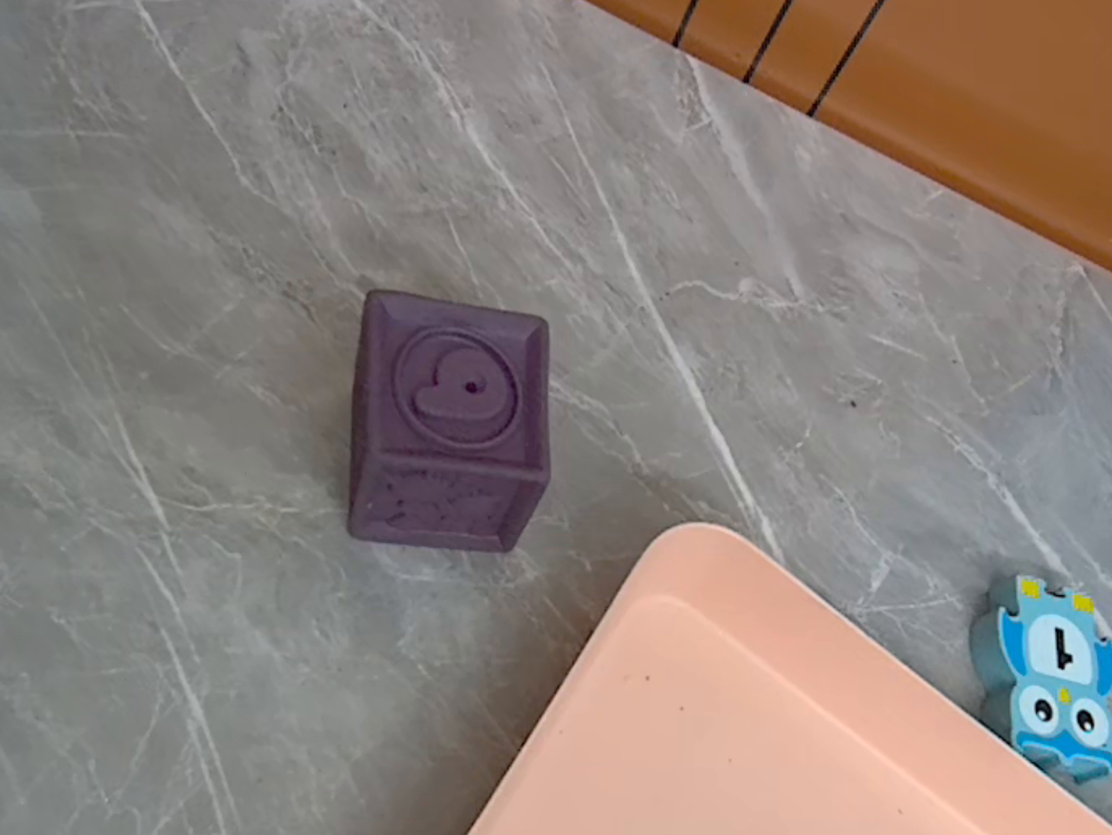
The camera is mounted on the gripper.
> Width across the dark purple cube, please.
57 mm, roughly.
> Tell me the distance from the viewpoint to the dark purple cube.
Depth: 321 mm.
